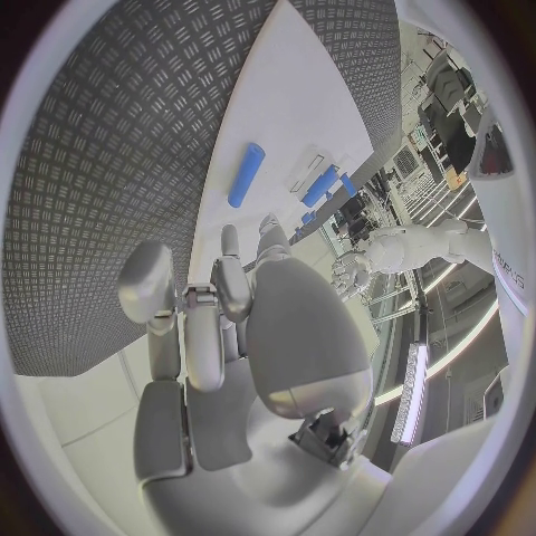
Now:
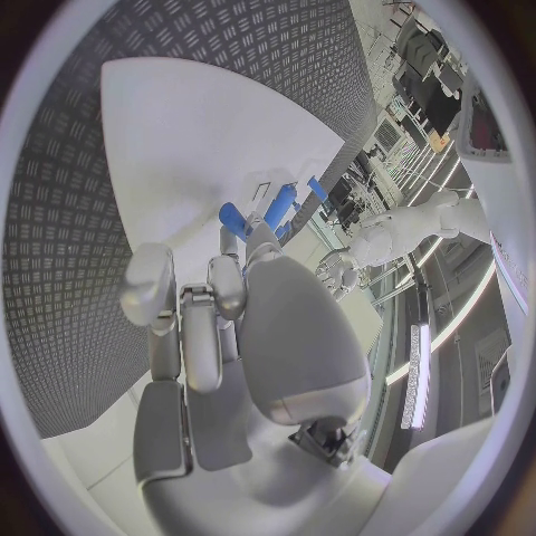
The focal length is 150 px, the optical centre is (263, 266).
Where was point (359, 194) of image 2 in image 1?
[372, 212]
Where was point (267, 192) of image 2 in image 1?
[318, 165]
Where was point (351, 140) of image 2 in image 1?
[380, 150]
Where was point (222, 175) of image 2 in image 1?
[297, 131]
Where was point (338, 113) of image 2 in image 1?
[376, 122]
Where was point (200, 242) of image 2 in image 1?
[257, 187]
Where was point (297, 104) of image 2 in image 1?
[354, 102]
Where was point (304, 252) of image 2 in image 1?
[312, 256]
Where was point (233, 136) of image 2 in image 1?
[315, 104]
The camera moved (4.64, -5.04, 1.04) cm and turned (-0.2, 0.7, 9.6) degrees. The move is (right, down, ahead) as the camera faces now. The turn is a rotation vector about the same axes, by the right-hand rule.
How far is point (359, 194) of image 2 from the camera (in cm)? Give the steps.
Match in image 1: (372, 212)
Lens distortion: too large to triangulate
Estimated depth ≈ 143.4 cm
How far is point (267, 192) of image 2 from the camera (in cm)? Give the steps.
Match in image 1: (318, 165)
Lens distortion: too large to triangulate
Estimated depth ≈ 16.3 cm
